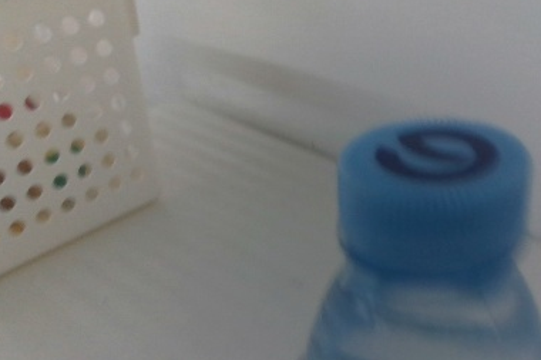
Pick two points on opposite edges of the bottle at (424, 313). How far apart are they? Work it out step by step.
Real size ≈ 10.8 cm
Opposite edges: (319, 313), (537, 313)
Size in pixels = 537 − 319 = 218 px
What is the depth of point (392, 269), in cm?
35.3
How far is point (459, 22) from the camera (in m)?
0.34
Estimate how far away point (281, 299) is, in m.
0.33
